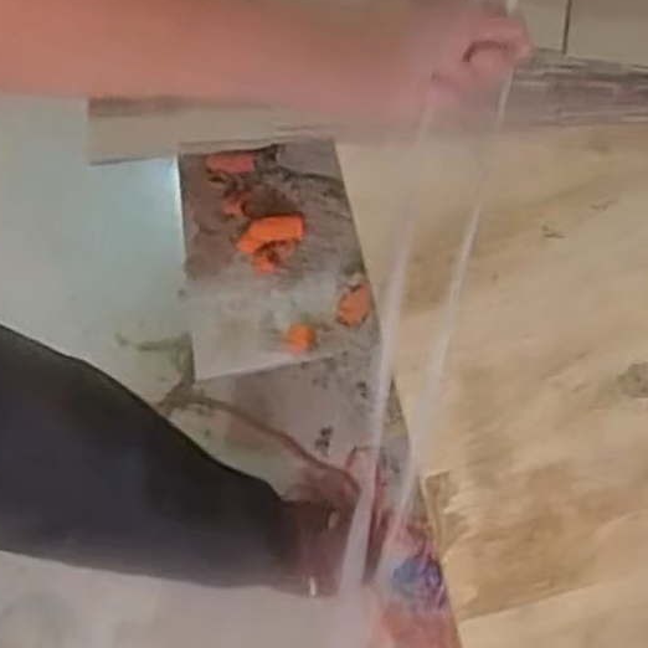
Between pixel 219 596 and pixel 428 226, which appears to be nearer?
pixel 428 226

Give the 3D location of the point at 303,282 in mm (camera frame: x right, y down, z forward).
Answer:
(-17, -41, 873)

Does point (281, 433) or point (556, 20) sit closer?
point (556, 20)

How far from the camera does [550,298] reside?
2.398 feet

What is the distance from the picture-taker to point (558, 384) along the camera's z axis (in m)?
0.705

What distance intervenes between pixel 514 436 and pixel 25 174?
675mm

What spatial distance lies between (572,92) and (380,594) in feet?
1.804

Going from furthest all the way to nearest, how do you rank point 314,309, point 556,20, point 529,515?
point 314,309 > point 556,20 > point 529,515

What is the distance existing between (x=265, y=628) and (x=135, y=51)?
798 mm

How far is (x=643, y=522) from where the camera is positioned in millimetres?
655

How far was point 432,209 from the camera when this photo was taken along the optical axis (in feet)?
2.478

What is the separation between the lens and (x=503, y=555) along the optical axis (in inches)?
26.07

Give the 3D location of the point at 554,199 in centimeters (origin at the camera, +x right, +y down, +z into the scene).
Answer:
(19.5, -10.5, 75.8)

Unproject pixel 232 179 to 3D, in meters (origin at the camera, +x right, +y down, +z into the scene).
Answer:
(-0.088, -0.144, 0.923)

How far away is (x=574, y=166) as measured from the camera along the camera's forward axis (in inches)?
30.25

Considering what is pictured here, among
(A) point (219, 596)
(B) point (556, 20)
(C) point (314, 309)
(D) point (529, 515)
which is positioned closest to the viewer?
(D) point (529, 515)

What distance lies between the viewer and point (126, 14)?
14.39 inches

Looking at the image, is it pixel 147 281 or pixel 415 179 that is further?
pixel 147 281

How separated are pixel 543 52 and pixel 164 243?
1.849 ft

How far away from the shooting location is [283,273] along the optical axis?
880 mm

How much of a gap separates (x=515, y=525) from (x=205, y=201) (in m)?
0.447

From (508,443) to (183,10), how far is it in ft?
1.396

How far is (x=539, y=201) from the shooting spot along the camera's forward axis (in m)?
0.756
